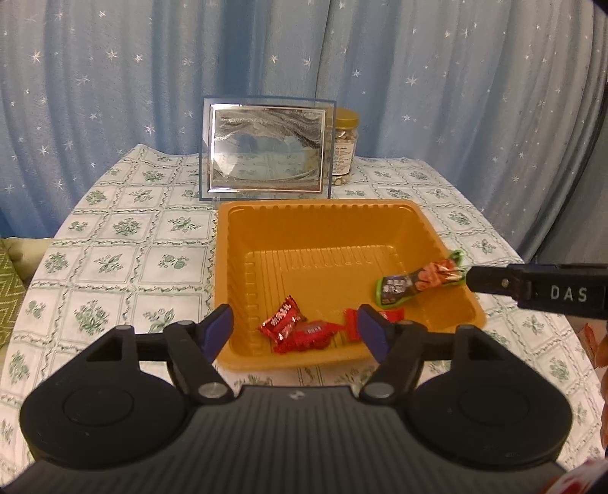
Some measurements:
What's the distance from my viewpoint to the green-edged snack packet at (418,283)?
11.7 inches
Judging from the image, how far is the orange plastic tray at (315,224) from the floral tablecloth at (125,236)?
11.1 inches
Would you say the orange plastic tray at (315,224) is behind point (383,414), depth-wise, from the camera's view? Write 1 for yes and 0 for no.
1
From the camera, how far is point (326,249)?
15.3 inches
